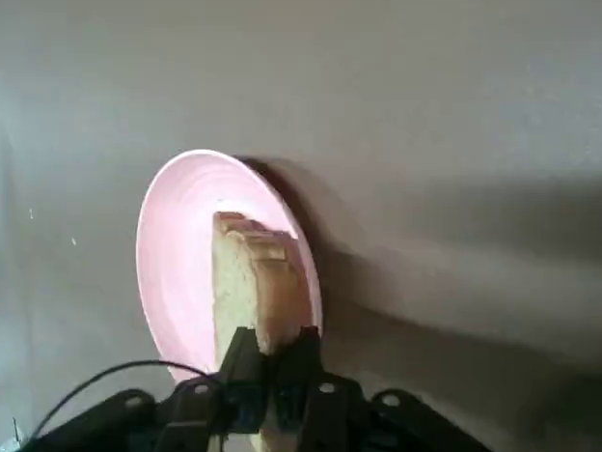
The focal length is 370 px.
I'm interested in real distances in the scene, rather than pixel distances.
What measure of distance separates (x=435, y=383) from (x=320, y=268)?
3.54 inches

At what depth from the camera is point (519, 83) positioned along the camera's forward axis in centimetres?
15.5

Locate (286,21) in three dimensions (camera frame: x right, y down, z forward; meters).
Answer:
(-0.009, -0.125, 0.228)

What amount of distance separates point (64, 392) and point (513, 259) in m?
0.727

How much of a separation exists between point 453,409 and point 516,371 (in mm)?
40

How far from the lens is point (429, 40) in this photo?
0.576ft

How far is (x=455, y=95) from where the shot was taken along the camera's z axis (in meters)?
0.171

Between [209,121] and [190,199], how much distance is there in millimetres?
62

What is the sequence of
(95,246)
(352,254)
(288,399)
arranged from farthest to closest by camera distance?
(95,246), (352,254), (288,399)

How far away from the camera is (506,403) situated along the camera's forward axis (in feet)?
0.568

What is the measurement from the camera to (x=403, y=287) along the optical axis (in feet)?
0.654

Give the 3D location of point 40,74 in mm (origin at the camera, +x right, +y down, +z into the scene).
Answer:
(-352, -204, 500)

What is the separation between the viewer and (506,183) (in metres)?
0.162

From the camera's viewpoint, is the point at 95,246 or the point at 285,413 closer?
the point at 285,413

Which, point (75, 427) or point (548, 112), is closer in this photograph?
point (75, 427)

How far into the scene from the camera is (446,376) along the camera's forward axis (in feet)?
0.623

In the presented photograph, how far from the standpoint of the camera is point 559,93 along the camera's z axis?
14.7 cm

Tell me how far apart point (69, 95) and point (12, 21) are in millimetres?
216

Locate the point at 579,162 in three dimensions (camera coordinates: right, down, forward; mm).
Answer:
(109, -25, 145)

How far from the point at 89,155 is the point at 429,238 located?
0.408 m

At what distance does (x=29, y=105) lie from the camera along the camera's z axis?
21.43 inches

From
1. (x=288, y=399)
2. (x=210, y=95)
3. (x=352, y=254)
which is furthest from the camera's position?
(x=210, y=95)

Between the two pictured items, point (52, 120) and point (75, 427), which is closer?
point (75, 427)
